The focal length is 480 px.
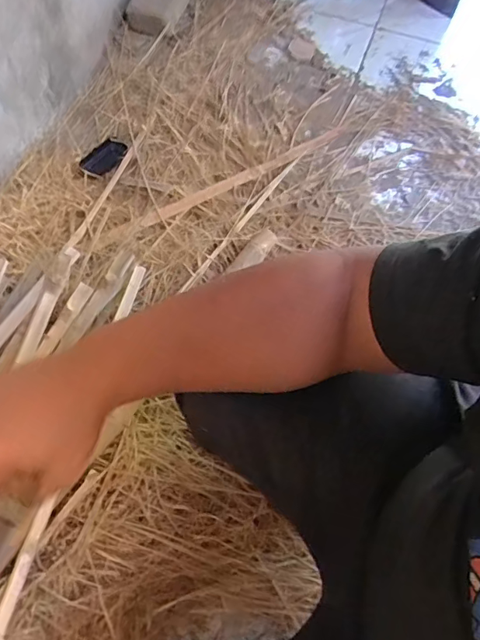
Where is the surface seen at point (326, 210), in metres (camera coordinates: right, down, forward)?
(0.176, -0.222, 0.975)

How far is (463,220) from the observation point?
3.201ft

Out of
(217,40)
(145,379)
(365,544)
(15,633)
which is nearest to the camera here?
(145,379)

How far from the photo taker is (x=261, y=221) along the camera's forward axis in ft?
3.19

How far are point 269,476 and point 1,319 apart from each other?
20.01 inches

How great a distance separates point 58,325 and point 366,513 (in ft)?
1.67

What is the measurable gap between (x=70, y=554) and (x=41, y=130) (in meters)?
0.82

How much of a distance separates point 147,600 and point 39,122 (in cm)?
91.1

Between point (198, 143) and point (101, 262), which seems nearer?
point (101, 262)

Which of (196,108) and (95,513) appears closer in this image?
(95,513)

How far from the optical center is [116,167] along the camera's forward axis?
3.241ft

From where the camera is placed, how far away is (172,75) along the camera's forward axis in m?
1.07

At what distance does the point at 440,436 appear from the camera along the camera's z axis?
0.43 metres

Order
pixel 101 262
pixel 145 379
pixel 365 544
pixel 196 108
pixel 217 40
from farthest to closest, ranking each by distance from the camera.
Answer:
pixel 217 40, pixel 196 108, pixel 101 262, pixel 365 544, pixel 145 379

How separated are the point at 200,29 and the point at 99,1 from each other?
0.731 ft

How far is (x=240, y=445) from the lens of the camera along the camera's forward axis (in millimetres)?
486

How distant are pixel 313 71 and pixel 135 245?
24.20 inches

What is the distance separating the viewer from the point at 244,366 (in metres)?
0.37

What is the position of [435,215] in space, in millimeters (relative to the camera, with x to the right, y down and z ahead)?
(395, -211, 968)

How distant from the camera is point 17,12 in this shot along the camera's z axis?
33.55 inches

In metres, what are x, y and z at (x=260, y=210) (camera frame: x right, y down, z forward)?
(0.042, -0.221, 0.971)

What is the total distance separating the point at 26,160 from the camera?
0.96m
